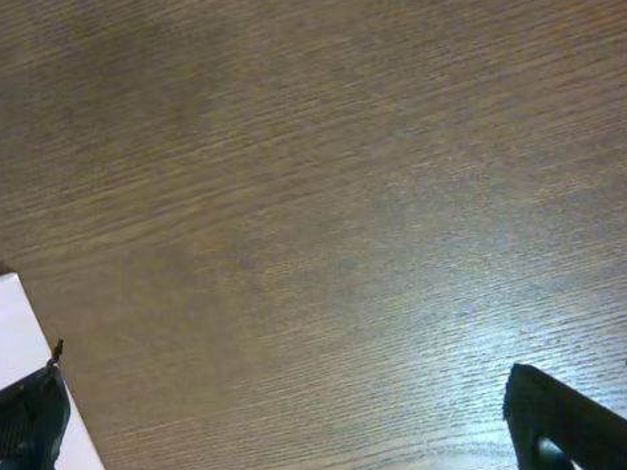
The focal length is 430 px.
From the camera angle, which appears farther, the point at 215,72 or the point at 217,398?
the point at 217,398

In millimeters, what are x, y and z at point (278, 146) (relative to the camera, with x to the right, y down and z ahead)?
(-18, -45, 217)

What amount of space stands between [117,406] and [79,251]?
91mm

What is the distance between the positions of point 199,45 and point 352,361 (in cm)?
18.2

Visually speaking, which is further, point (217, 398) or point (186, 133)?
point (217, 398)

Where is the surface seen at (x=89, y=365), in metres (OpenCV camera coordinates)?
(-0.125, 0.073, 0.230)

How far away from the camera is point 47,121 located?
0.686ft

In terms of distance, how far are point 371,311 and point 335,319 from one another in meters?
0.019

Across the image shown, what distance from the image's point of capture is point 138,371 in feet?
0.761

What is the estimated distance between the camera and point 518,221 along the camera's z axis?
228mm

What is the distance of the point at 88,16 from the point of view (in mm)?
203

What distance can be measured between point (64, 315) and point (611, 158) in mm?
295

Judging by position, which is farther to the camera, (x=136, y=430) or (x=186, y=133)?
(x=136, y=430)

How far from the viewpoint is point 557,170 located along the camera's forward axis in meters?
0.224

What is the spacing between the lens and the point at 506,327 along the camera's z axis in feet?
0.775

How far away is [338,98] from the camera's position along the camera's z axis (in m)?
0.214

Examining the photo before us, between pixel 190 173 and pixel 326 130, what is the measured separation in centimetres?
7.2

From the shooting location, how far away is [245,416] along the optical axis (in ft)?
0.783

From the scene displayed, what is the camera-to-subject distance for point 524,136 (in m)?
0.221

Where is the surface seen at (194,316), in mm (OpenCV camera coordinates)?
(-65, 44, 229)

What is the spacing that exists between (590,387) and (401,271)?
121mm
